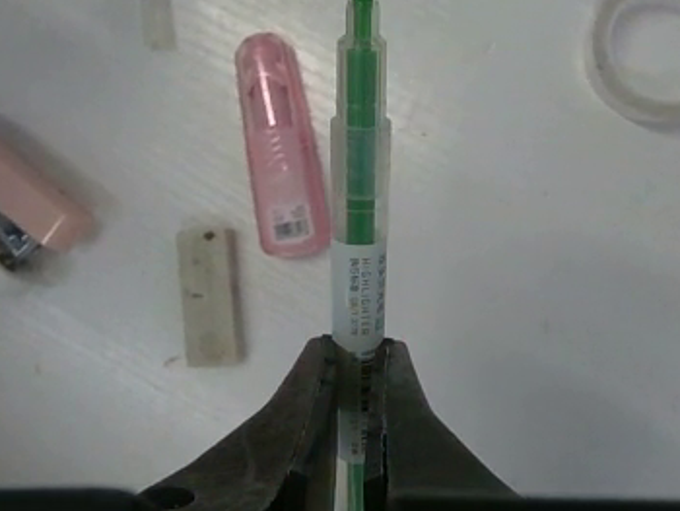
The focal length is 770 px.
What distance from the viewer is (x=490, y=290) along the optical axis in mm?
292

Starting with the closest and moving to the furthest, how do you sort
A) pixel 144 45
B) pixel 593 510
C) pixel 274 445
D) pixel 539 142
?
pixel 593 510, pixel 274 445, pixel 539 142, pixel 144 45

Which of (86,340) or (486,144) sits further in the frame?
(86,340)

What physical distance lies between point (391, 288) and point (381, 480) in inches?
8.55

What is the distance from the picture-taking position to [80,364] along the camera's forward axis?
0.320 m

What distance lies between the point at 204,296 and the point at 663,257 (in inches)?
6.93

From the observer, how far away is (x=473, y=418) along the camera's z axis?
296 millimetres

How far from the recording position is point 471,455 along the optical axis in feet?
0.291

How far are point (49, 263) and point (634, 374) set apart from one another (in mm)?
238

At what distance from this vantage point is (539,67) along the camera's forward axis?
28.4 cm

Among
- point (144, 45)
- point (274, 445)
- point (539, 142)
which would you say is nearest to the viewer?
point (274, 445)

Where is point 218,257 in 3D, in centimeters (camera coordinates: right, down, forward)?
(-4.6, 0.1, 29.8)

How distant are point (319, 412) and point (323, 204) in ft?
0.638

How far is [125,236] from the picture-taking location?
12.32 inches

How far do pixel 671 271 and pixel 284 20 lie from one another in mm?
176

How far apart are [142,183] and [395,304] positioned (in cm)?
11.2

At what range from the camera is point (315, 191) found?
11.46 inches

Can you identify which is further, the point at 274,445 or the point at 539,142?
the point at 539,142

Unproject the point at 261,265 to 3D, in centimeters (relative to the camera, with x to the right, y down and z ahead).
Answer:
(-3.1, 0.4, 30.5)

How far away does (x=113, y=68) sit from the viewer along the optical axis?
1.014ft

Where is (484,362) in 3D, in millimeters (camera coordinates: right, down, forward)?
(56, 42, 294)

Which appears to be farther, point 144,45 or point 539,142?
point 144,45

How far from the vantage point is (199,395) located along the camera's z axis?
313mm
